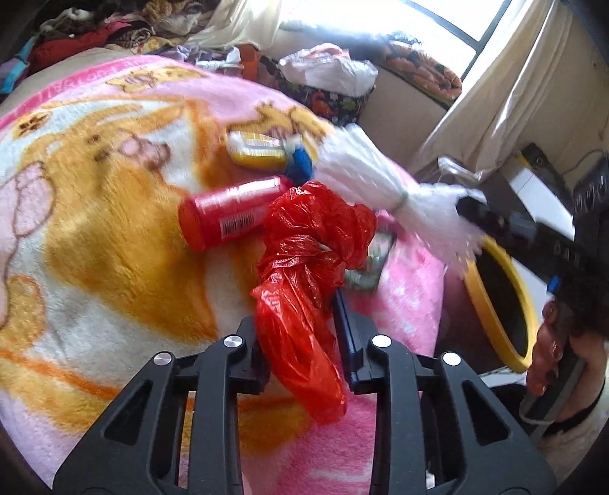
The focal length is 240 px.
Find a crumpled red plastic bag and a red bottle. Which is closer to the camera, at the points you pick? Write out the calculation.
Crumpled red plastic bag: at (304, 274), depth ≈ 10.5 cm
Red bottle: at (225, 217), depth ≈ 13.2 cm
Depths: 10.5 < 13.2
Answer: crumpled red plastic bag
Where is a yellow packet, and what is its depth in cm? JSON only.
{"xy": [255, 149], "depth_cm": 20.5}
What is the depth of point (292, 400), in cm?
11.2
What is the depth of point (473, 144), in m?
1.00
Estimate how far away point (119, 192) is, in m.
0.13
